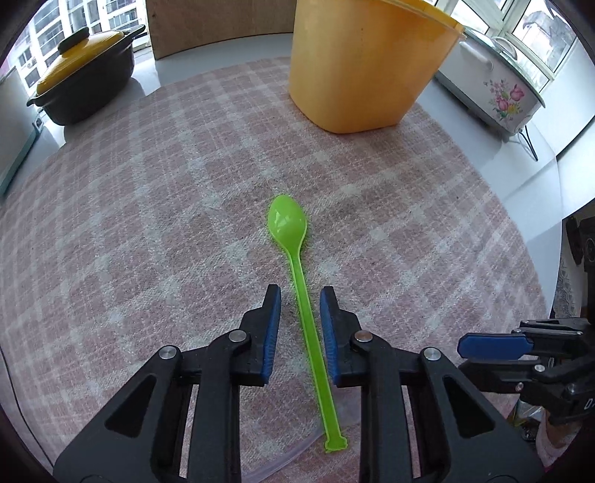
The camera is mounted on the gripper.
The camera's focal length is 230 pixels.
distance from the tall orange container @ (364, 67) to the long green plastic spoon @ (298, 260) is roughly 14.1cm
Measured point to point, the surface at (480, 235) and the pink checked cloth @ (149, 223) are 29.3cm apart.
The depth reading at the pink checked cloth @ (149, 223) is 13.5cm.
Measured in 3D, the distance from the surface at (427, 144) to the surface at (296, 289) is 22.0cm.
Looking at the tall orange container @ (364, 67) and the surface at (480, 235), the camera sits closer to the tall orange container @ (364, 67).
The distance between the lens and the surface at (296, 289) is 13.3cm.
